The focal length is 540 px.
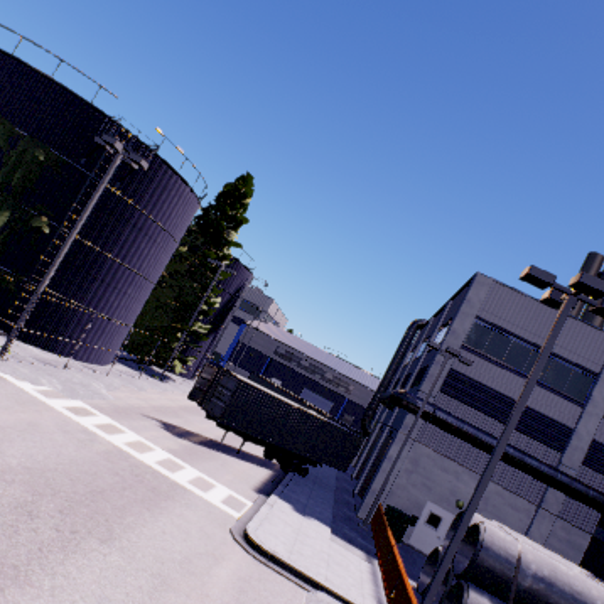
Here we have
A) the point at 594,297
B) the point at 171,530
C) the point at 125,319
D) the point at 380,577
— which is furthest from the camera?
the point at 125,319

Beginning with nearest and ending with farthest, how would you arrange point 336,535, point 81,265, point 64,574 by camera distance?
point 64,574, point 336,535, point 81,265

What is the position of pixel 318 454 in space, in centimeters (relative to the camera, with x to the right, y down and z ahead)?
(91, 913, 3206)

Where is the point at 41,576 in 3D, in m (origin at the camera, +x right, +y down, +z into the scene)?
(-4.55, 4.79, 9.18)

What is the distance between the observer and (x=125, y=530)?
1271 cm

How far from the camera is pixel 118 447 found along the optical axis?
61.8 feet

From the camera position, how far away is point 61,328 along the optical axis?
1121 inches

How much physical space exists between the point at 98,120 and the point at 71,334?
11436 mm

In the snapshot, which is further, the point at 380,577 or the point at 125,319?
the point at 125,319

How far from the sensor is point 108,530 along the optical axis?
12232 millimetres

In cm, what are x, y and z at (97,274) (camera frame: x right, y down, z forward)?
(-1123, -148, 2910)

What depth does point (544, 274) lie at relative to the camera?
1307 centimetres

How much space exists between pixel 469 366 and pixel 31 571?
2530 cm

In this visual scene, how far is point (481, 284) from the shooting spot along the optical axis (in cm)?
3083

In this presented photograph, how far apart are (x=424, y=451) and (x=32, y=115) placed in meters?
26.4

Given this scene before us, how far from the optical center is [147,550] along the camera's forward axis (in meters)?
12.3

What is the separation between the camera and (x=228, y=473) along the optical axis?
23839 millimetres

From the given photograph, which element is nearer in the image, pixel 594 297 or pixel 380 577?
pixel 594 297

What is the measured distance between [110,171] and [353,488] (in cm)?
2707

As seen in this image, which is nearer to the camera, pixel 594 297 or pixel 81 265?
pixel 594 297

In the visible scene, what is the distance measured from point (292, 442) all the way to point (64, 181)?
18.5 m

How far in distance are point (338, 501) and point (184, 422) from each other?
32.1 feet

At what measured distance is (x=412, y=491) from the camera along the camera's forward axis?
29.2m
